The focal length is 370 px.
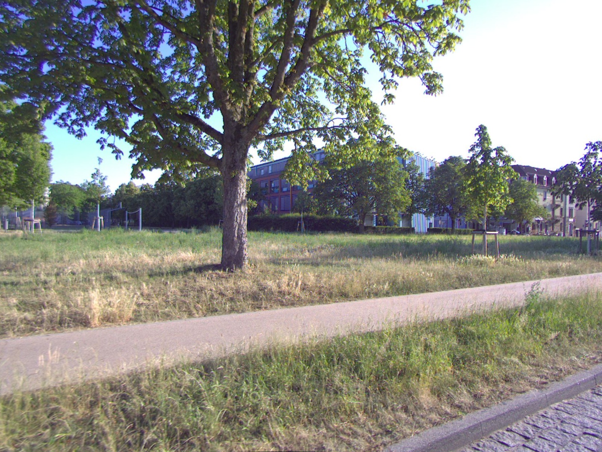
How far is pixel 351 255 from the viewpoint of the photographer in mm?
10771

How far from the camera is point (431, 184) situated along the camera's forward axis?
49970 mm

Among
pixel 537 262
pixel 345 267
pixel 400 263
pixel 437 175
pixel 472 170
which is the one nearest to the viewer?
pixel 345 267

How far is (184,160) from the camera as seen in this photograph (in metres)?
8.43

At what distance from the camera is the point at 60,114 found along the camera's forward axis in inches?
356

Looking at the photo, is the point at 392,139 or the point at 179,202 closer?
the point at 392,139

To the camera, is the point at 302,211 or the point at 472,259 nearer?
the point at 472,259

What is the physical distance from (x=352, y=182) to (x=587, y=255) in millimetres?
26492

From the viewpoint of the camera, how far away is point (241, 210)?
793 centimetres

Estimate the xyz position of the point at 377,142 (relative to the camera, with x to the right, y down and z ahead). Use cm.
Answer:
(206, -216, 1015)

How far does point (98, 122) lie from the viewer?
1012 centimetres

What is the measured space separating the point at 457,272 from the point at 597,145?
13718mm

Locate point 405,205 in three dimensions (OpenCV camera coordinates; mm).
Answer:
(13204, -2502, 47613)

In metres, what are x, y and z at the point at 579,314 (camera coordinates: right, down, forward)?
(4.21, 1.29, 5.79)

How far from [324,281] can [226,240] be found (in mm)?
2234

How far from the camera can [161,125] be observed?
7.24m

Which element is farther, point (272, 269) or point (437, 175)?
point (437, 175)

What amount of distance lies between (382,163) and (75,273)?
116 ft

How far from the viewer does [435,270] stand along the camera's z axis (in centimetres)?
921

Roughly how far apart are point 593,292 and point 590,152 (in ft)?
48.5

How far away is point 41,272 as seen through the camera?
21.2 feet

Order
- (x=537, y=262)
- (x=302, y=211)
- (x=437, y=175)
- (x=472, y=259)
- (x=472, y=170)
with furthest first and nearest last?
(x=437, y=175), (x=302, y=211), (x=472, y=170), (x=537, y=262), (x=472, y=259)

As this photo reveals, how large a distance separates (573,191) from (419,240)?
29.7 ft
